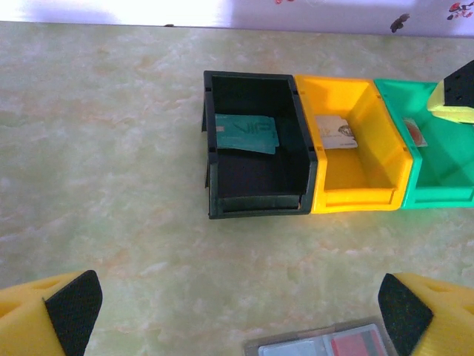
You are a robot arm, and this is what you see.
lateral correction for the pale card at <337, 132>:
right
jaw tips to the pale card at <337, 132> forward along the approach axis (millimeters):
349
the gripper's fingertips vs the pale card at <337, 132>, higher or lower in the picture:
lower
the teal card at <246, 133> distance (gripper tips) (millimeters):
328
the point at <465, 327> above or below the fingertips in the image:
below
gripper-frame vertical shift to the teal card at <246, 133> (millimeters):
down by 74
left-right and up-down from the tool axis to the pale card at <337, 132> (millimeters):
right by 143 and down by 81
